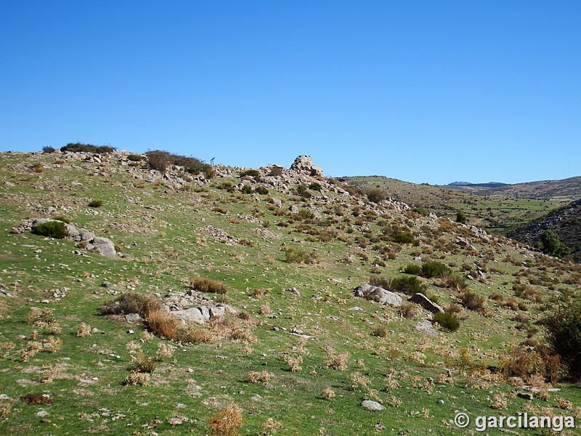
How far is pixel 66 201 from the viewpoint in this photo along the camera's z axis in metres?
23.7

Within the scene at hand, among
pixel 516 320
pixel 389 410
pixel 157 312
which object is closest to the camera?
pixel 389 410

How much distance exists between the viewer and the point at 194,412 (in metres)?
6.19

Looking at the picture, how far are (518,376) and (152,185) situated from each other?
31650 millimetres

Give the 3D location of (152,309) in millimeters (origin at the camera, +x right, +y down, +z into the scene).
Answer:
(-4204, 2807, 10820)

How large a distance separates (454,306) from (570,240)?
71.6 meters

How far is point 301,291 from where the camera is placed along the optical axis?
1767 cm

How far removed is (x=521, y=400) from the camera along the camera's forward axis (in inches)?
351

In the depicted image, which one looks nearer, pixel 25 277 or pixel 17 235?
pixel 25 277

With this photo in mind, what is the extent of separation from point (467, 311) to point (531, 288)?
11.6 meters

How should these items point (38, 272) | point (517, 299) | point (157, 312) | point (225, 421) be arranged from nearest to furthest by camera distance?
1. point (225, 421)
2. point (157, 312)
3. point (38, 272)
4. point (517, 299)

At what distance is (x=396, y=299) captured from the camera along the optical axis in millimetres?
18484

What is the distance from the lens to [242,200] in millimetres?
36750

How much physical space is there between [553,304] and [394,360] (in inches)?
776

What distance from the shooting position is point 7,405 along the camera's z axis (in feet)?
16.8

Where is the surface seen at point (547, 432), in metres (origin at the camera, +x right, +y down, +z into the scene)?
(5.19, 4.31, 7.14)

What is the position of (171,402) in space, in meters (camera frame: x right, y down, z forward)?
(-2.16, 3.35, 6.45)

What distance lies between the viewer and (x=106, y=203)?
997 inches

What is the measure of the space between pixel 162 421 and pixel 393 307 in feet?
46.3

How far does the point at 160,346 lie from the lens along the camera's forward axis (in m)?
9.07

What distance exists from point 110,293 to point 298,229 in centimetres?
2016

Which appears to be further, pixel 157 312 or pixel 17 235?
pixel 17 235
